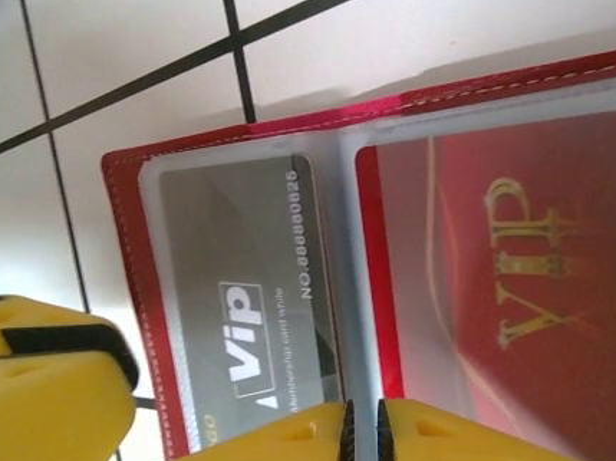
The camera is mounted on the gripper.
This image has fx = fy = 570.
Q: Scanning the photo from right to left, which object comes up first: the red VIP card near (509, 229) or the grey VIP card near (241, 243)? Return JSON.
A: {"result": "the red VIP card"}
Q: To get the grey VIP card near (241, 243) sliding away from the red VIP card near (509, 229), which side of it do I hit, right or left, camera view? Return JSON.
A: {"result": "right"}
